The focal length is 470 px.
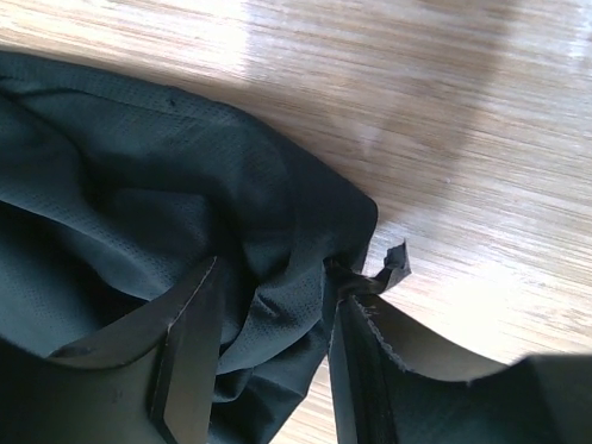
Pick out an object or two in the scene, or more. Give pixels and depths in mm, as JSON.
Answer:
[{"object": "black shirt", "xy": [76, 199], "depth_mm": 142}]

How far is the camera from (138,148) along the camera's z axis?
14.0 cm

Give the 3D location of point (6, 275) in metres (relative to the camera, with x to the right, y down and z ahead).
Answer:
(-0.102, 0.019, 0.160)

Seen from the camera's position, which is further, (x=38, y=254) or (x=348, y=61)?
(x=38, y=254)

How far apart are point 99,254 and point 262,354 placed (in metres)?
0.068

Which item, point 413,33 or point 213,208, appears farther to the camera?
point 213,208

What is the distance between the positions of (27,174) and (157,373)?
103 millimetres

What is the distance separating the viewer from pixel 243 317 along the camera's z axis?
0.520ft

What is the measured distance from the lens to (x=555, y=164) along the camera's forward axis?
107 mm

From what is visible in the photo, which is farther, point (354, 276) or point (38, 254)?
point (38, 254)

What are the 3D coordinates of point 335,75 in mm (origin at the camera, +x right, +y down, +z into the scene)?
(9, -35, 110)

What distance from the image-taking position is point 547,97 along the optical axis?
3.82 inches

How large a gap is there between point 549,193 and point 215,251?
0.093m

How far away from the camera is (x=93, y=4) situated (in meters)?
0.118

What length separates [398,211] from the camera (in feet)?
0.438

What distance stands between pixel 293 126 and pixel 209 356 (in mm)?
63

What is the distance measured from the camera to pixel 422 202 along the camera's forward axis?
12.9cm

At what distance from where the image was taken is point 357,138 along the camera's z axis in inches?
4.75
